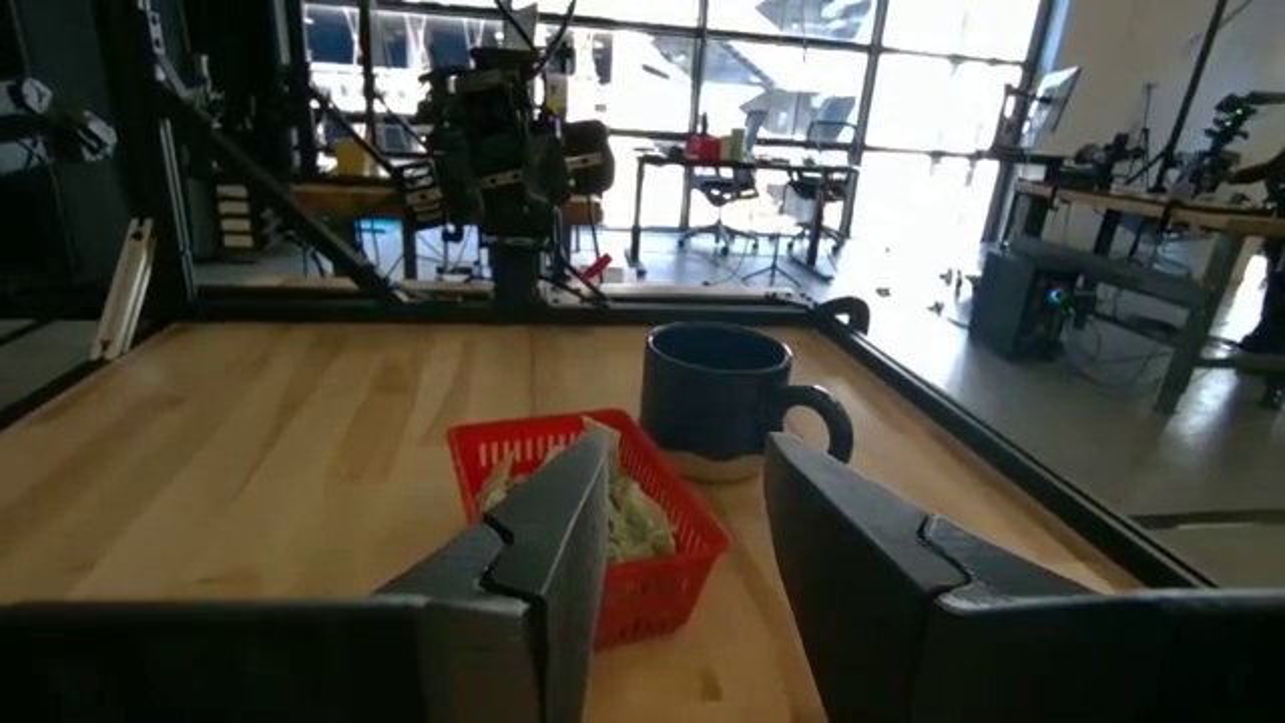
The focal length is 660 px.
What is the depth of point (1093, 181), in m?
3.377
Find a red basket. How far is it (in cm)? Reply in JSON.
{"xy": [653, 585], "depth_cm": 29.7}
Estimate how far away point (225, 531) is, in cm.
37.0
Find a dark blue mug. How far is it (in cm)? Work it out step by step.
Location: (719, 394)
Edges: (641, 401), (838, 401)
Apparent size = 838 - 641 = 197 px
Physical size ~ 13.5 cm
Distance from the camera = focal length * physical size / apparent size = 660 * 13.5 / 197 = 45.2 cm
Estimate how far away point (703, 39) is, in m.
4.202
